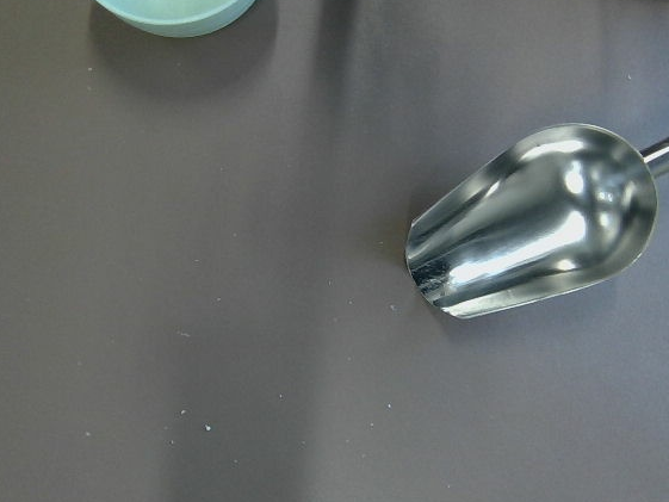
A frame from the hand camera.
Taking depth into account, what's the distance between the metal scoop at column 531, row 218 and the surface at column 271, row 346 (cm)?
Approximately 18.3 cm
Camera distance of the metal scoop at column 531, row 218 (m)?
Approximately 0.342 m
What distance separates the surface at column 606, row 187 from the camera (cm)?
Approximately 33.3 cm
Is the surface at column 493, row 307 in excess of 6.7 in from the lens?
Yes
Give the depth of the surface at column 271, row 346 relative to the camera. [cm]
Approximately 36.2 cm
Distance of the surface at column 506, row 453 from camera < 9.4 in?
No
